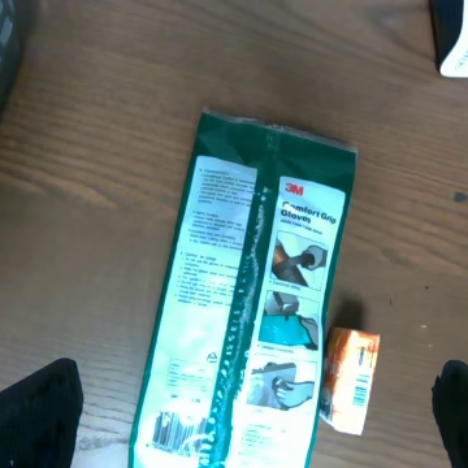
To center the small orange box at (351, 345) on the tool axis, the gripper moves 2.9 inches to the right and 5.7 inches down.
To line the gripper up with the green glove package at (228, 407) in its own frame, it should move 0.8 inches to the left and 7.1 inches down.
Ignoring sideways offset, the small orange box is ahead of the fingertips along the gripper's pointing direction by 7.2 inches.
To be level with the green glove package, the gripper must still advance 6.0 inches.
